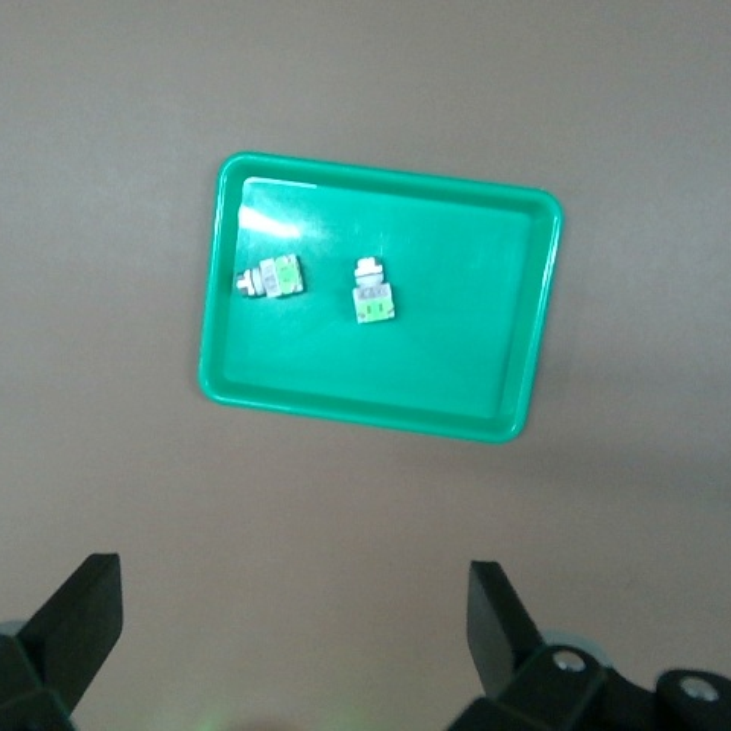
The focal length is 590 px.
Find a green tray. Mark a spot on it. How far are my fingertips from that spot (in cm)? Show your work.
Where the fingertips would meet: at (295, 595), depth ≈ 16.4 cm
Green tray: at (465, 247), depth ≈ 59.5 cm
Forward = object depth - fingertip depth = 59.5 - 16.4 = 43.1 cm
Right of the fingertips ≈ 14.4 cm
Down from the fingertips ≈ -18.8 cm
Total distance = √(forward² + right² + down²) = √(43.1² + 14.4² + (-18.8)²) = 49.2 cm
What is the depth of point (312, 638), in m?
0.679
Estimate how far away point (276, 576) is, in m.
0.668
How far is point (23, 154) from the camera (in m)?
0.602
